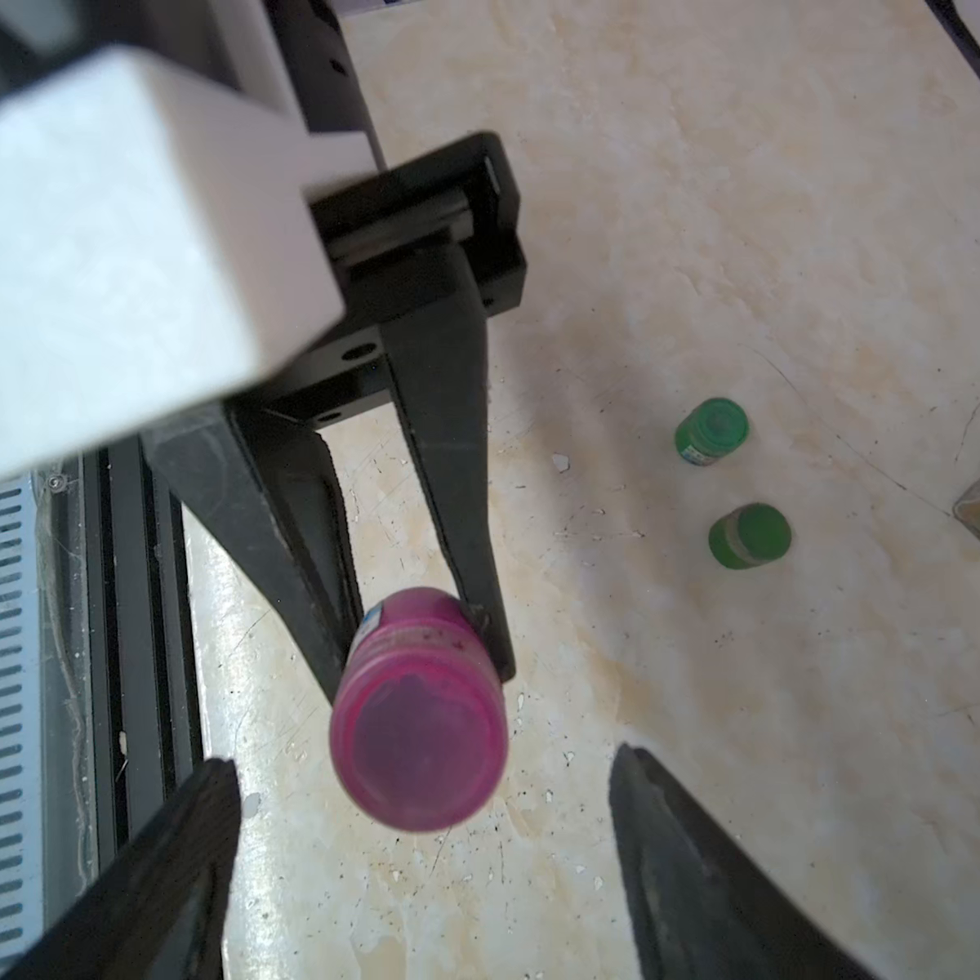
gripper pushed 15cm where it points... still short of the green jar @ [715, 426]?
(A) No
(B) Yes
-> B
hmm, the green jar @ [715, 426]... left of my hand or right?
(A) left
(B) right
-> B
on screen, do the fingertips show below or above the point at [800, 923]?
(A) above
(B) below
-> A
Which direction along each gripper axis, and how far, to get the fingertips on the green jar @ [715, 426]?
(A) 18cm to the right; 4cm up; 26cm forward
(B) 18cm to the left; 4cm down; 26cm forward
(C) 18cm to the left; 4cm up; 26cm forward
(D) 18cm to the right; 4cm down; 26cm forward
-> D
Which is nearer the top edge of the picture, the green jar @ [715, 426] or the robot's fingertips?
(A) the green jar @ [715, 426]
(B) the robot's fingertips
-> A
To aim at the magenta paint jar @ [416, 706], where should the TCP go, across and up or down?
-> 0cm to the left; 1cm up.
